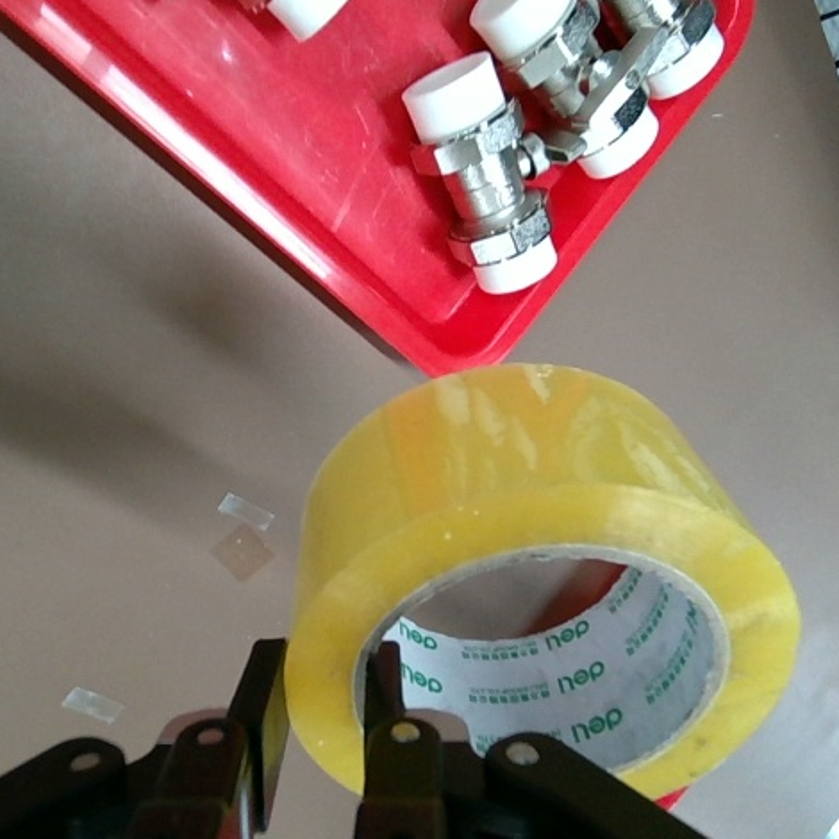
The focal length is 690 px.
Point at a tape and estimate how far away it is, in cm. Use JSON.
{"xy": [493, 468], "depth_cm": 12.1}
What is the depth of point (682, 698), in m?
0.152
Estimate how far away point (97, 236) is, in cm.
28.6
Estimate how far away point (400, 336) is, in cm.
33.6
